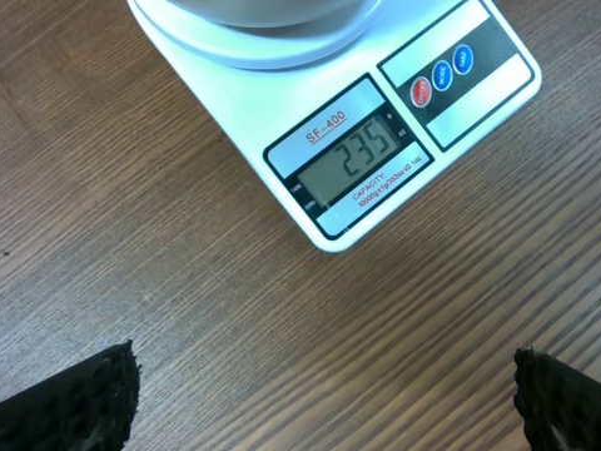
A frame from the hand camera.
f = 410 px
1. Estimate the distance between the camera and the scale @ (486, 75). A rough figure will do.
201 mm.
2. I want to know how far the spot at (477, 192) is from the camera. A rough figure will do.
213 mm.
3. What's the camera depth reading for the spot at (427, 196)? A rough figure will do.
214 mm.
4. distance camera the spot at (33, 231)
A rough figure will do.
221 mm.
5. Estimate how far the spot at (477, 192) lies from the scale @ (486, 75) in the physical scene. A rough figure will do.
60 mm.
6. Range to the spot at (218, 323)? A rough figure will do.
211 mm.
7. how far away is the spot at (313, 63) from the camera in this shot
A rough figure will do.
199 mm.
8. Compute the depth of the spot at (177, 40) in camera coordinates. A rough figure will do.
197 mm.
